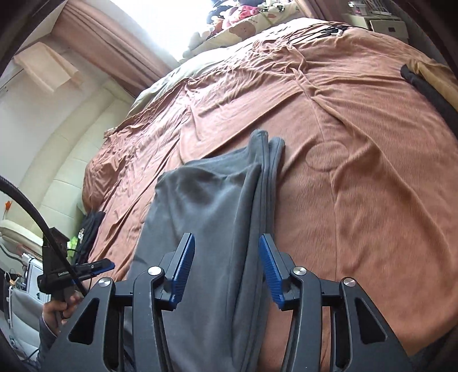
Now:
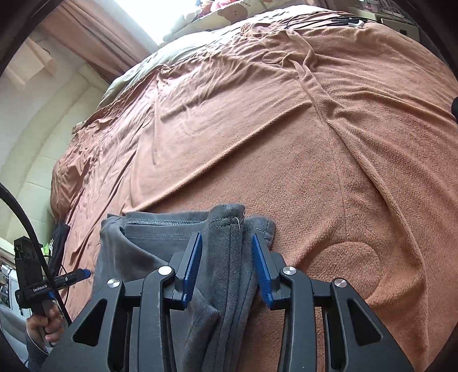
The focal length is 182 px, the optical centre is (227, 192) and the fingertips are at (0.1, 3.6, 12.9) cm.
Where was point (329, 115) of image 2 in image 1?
[312, 94]
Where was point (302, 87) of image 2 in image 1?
[297, 84]
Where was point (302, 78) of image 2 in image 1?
[297, 78]
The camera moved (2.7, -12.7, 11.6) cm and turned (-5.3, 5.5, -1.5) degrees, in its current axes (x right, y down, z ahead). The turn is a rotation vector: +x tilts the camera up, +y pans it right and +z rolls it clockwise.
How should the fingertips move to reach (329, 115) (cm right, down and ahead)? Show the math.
Same point in image 1: (312, 94)
Lens distortion: too large to triangulate
Depth by eye ≈ 17.6 cm
Right of the camera ≈ 12.1 cm
Down from the camera ≈ -9.1 cm
From the fingertips = (right, down, depth) - fingertips = (12.1, -9.1, 17.6) - (0.1, 3.6, 12.9) = (12.0, -12.7, 4.7) cm
Would the fingertips close on that exact spot? no
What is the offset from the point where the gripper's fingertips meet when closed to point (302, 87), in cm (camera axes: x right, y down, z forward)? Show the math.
Same point in image 1: (297, 84)
Lens distortion: too large to triangulate
Depth by eye ≈ 21.6 cm
Right of the camera ≈ 10.9 cm
Down from the camera ≈ -15.2 cm
From the fingertips = (right, down, depth) - fingertips = (10.9, -15.2, 21.6) - (0.1, 3.6, 12.9) = (10.8, -18.8, 8.7) cm
Would the fingertips close on that exact spot? no
